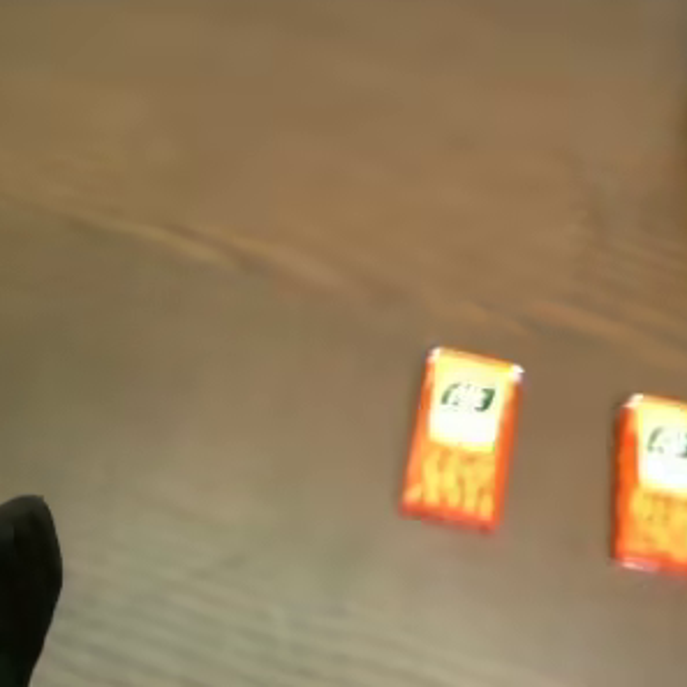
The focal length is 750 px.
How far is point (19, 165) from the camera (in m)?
0.346
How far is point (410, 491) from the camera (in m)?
0.284
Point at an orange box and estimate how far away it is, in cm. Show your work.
Location: (470, 387)
Endpoints: (447, 522), (477, 358)
Apparent size = √((477 − 447)² + (522 − 358)²) = 167 px
Physical size ≈ 6.6 cm
Depth = focal length × physical size ÷ apparent size = 750 × 6.6 ÷ 167 = 29.6 cm
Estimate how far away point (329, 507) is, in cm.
28.0
